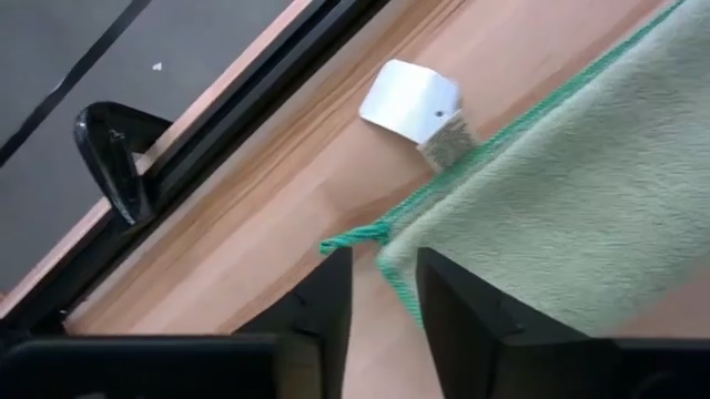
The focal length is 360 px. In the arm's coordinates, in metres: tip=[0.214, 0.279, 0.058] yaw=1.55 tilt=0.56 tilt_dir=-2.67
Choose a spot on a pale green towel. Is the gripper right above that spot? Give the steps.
Pale green towel: at (568, 211)
Spot straight below the gripper: (419, 261)
Offset right in the image: about 0.066 m
Offset up in the image: about 0.021 m
Image right, in the arm's axes = (cos(yaw), sin(yaw)) = (cos(1.55), sin(1.55)) = (0.021, 1.000)
Image up, in the arm's axes = (-sin(yaw), cos(yaw)) = (-1.000, 0.021)
Move = offset right * image right + offset up * image up = 0.066 * (0.021, 1.000) + 0.021 * (-1.000, 0.021) = (-0.020, 0.066) m
Target = tip + move = (0.214, 0.279) + (-0.020, 0.066) = (0.194, 0.345) m
Length of the move = sqrt((-0.020)^2 + 0.066^2) = 0.069 m
Lined up (within 0.02 m)? 0.069 >= 0.02, so no
